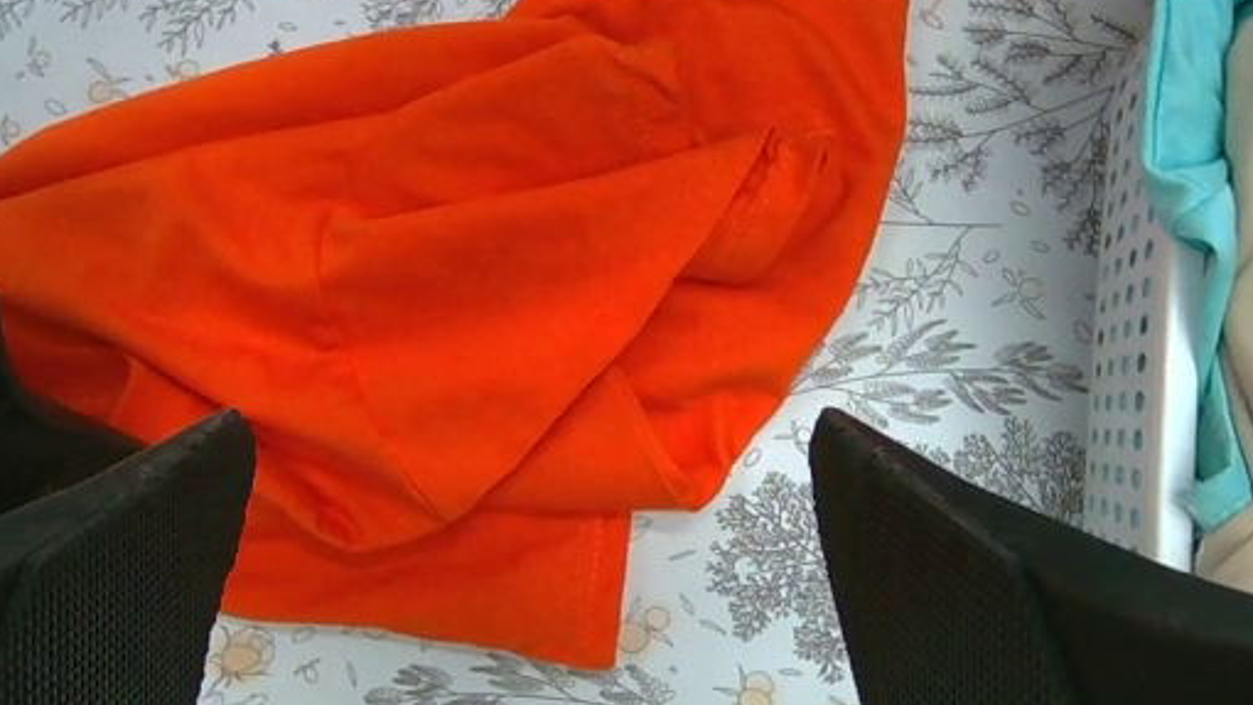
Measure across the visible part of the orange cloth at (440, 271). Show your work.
Real size ≈ 22.4 cm
Edges: (360, 39), (575, 664)
Apparent size = √((575 − 360)² + (664 − 39)²) = 661 px
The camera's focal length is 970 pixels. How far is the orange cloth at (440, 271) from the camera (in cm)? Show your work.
Distance = focal length × real size ÷ apparent size = 970 × 22.4 ÷ 661 = 32.9 cm
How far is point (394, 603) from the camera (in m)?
0.326
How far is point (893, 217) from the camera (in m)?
0.346
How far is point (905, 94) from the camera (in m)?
0.340
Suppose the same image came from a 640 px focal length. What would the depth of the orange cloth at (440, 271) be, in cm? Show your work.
Distance = focal length × real size ÷ apparent size = 640 × 22.4 ÷ 661 = 21.7 cm
